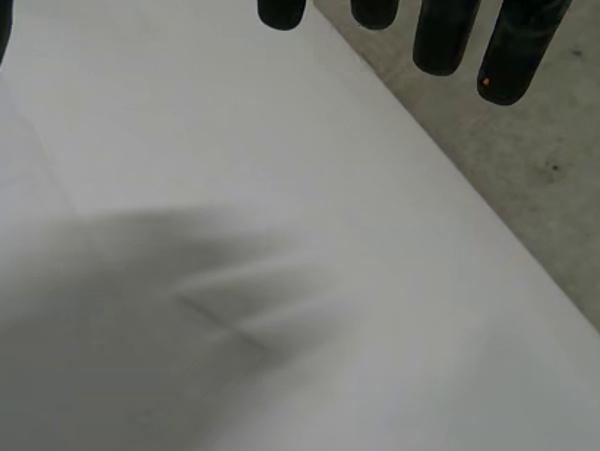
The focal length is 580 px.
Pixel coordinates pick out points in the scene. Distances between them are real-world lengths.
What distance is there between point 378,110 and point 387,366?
37.0 centimetres

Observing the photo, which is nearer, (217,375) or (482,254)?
(217,375)

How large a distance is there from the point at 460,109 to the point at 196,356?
1.814ft

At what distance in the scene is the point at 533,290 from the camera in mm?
549

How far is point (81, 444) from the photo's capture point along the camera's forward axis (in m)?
0.153

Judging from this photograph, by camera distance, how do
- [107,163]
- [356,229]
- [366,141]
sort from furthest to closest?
[366,141], [356,229], [107,163]

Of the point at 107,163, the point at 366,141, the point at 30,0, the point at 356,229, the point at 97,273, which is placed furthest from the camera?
the point at 366,141

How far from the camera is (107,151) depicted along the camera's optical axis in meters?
0.245

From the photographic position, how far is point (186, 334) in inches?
8.17

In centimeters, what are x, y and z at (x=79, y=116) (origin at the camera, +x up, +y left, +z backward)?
(4.8, 9.7, -24.9)

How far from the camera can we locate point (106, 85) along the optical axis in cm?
27.9

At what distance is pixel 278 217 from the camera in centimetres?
30.8

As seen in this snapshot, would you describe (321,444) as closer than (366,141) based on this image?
Yes

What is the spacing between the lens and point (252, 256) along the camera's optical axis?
267mm

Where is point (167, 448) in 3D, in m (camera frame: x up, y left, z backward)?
(-0.067, 0.040, -0.171)

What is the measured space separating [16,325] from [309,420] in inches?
4.48

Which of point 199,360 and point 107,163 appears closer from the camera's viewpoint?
point 199,360

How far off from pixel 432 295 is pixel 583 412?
6.07 inches

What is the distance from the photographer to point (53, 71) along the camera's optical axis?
25.7 cm

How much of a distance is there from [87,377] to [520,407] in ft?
0.912

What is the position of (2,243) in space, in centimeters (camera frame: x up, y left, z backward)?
(-0.6, 9.5, -17.8)

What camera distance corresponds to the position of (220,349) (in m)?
0.214

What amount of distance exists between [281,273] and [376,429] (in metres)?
0.082
